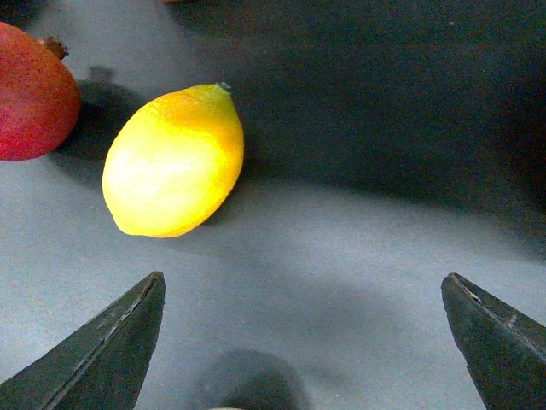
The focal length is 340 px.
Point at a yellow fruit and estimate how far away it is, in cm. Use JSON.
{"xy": [173, 166], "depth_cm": 14.9}
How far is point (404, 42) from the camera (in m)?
0.20
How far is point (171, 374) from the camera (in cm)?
19.4
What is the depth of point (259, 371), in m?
0.18
